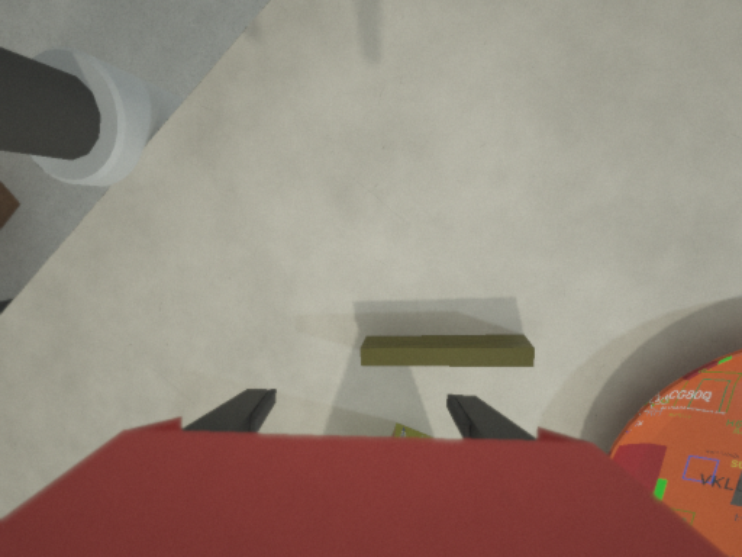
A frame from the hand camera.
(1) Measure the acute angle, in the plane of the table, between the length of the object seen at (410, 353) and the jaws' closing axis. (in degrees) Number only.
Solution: 6
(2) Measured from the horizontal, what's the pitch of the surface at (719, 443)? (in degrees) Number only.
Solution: 0
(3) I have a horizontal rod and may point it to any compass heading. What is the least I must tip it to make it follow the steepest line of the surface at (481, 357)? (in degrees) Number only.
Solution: 0
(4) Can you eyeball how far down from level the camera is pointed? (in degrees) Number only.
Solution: 76
